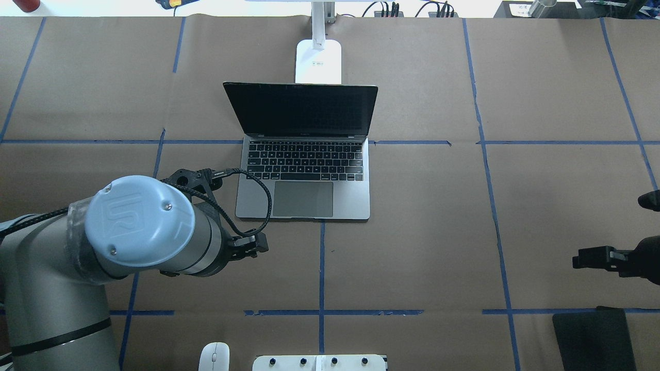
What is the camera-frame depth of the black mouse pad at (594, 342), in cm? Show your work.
Physical span ≈ 14.4 cm
Edge pixels: (558, 342), (631, 342)
Apparent span = 631 − 558 = 73 px
Focal length ≈ 360 px
Distance from the camera = focal length × physical span / apparent span = 360 × 14.4 / 73 = 71.0 cm
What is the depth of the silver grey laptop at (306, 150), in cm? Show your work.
Physical span ≈ 31.3 cm
Edge pixels: (242, 150), (369, 150)
Apparent span = 369 − 242 = 127 px
Distance from the camera = focal length × physical span / apparent span = 360 × 31.3 / 127 = 88.7 cm
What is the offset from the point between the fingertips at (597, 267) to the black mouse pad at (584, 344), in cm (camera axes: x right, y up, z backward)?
3.0, -17.5, -7.5
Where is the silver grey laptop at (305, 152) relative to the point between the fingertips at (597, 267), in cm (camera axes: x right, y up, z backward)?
-55.2, 23.0, -21.4
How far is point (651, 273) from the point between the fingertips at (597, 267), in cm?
13.4
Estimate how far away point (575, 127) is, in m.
0.922
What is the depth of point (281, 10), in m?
1.190
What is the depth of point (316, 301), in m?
0.764
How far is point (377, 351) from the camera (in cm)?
72.8
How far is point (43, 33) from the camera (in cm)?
101.4
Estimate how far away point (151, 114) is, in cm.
92.6
